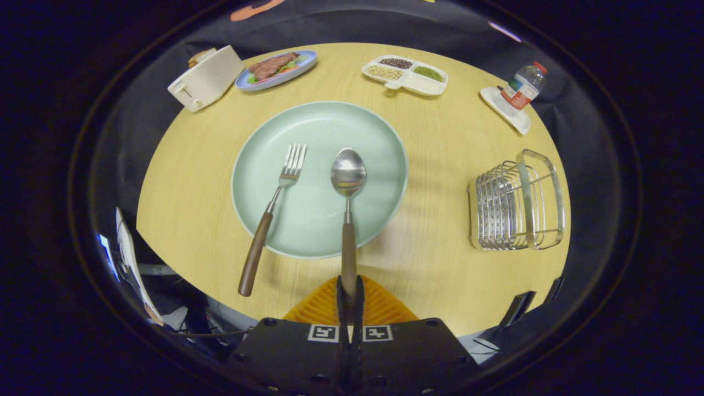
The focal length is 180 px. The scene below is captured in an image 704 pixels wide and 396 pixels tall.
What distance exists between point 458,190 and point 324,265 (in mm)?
194

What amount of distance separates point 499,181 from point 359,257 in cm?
17.5

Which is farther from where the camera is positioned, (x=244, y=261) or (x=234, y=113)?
(x=234, y=113)

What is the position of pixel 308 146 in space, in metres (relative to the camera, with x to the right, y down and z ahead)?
(-0.062, -0.081, 0.212)

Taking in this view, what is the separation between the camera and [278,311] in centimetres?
16.2

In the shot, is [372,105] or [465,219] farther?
[372,105]

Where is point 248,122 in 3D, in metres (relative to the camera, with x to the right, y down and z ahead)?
(-0.194, -0.162, 0.241)

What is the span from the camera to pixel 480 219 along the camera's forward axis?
0.16m

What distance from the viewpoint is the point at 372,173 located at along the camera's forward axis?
0.656ft

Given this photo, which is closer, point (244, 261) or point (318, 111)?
point (244, 261)

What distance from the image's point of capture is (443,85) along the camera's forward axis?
236mm

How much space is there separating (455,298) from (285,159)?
29.6 centimetres

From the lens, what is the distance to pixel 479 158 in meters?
0.21

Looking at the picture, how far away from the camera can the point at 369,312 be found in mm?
85

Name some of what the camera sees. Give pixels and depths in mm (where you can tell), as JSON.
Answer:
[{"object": "round wooden tabletop", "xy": [187, 181]}, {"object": "pale green round plate", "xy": [379, 137], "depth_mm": 203}]

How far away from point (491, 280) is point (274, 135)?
380 millimetres

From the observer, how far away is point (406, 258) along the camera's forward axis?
7.12 inches

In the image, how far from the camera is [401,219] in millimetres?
193
